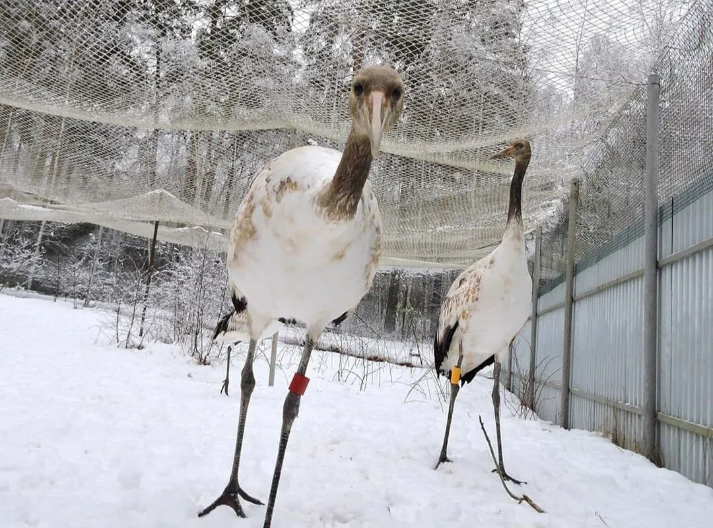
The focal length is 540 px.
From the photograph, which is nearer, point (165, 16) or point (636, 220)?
point (165, 16)

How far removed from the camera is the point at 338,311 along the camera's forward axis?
2.18 m

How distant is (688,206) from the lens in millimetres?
3150

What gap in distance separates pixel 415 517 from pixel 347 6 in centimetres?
271

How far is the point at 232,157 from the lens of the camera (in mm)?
5133

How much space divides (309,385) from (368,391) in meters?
0.73

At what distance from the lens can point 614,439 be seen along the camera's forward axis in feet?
13.3

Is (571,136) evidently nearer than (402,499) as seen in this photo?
No

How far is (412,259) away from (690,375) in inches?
200

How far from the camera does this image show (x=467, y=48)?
3.35 m

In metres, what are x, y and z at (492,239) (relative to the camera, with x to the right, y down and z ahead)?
(1.68, -0.31, 6.72)

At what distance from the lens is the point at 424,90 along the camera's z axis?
373 centimetres

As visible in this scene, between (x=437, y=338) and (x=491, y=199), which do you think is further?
(x=491, y=199)

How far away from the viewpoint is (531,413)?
638 cm

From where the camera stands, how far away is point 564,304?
5.72 meters

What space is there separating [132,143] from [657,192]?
432 centimetres

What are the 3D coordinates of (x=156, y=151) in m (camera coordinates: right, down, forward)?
(-1.85, -1.04, 5.04)

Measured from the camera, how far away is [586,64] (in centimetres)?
352

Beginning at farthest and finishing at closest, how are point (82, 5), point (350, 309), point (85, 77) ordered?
1. point (85, 77)
2. point (82, 5)
3. point (350, 309)

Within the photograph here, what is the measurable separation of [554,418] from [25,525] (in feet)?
17.1

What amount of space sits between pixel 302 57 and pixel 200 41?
65 cm

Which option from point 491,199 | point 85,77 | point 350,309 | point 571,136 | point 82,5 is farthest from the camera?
point 491,199

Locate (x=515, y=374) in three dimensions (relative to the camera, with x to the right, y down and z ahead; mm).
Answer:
(2416, 1676, 8234)
